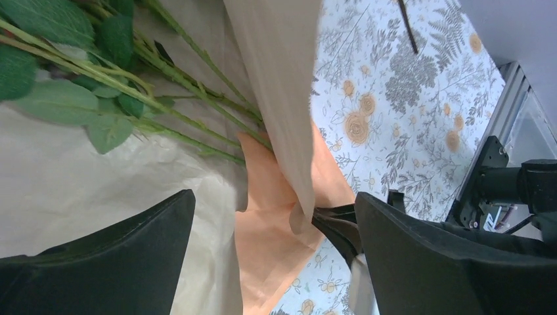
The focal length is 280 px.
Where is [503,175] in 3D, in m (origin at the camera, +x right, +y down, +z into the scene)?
(0.376, 0.025, 0.469)

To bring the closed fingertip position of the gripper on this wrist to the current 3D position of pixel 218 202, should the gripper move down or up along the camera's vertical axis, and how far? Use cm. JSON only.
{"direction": "down", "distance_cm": 2.4}

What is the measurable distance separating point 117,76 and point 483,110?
620 millimetres

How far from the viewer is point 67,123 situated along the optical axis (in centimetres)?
21.5

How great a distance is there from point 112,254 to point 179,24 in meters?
0.27

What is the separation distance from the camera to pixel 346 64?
0.39 meters

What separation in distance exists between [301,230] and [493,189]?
0.38 metres

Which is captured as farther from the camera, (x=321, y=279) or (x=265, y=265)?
(x=321, y=279)

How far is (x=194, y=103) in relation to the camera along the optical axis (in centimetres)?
28.5

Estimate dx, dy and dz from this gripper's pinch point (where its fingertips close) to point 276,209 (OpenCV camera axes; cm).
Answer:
(-0.2, 3.6, 17.0)

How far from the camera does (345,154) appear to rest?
1.236 feet

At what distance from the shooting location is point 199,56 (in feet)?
0.95

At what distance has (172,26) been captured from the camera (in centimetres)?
26.2

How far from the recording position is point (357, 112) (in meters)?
0.39

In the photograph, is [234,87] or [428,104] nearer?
[234,87]

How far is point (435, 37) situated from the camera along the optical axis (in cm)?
48.8

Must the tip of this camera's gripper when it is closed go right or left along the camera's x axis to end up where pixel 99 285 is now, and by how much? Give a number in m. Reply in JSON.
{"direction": "left", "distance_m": 0.043}

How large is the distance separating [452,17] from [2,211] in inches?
26.87

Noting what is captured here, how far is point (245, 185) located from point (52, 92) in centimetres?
18.2

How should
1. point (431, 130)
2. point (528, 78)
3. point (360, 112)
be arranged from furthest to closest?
point (528, 78) → point (431, 130) → point (360, 112)

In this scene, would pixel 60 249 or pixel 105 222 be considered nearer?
pixel 60 249

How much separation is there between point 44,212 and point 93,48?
137 millimetres

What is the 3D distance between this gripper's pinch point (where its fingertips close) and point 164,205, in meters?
0.06

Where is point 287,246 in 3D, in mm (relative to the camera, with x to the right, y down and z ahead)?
(8, 97, 320)

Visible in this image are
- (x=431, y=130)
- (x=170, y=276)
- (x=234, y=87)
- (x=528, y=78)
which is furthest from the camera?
(x=528, y=78)

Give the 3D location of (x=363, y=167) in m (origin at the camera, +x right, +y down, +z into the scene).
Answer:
(0.115, 0.009, 0.390)

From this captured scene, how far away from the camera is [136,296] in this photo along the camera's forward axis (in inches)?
3.50
